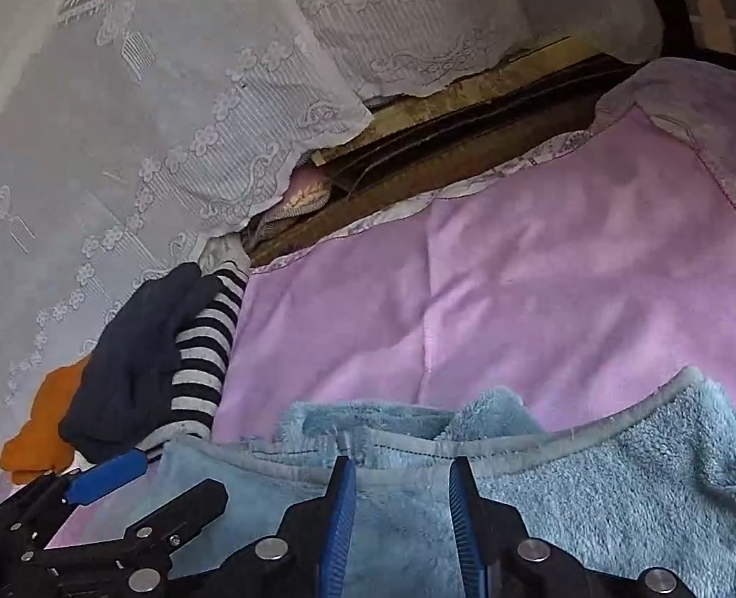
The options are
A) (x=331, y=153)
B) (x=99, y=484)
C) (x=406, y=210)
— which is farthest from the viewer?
(x=331, y=153)

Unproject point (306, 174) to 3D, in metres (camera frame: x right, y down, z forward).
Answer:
(-0.093, -0.188, 0.615)

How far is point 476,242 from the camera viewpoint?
1.064ft

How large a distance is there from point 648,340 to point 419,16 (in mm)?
458

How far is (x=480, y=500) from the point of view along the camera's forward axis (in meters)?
0.09

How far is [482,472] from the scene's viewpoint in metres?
0.16

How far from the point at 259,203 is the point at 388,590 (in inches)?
21.83

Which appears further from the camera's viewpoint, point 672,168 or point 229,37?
point 229,37

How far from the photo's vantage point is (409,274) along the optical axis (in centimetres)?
33.7

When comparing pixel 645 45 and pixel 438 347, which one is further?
pixel 645 45

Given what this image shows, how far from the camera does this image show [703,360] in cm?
15.9

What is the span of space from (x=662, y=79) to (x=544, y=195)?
8.33 inches

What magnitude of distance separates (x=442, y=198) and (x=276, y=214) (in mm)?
300

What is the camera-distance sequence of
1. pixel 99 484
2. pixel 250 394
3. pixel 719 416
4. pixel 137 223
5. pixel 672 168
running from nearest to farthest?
pixel 719 416 < pixel 99 484 < pixel 672 168 < pixel 250 394 < pixel 137 223

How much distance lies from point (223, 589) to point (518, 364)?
207 millimetres

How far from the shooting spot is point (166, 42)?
1.578 ft

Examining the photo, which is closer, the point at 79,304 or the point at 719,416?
the point at 719,416

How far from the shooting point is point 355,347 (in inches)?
12.59

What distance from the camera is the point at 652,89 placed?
12.56 inches

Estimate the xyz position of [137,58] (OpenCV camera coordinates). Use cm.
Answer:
(-35.3, -37.8, 50.2)

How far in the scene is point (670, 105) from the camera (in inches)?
11.31

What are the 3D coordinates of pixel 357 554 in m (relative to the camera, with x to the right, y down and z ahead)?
(-0.006, 0.097, 0.141)

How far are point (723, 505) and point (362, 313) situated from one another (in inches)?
11.30
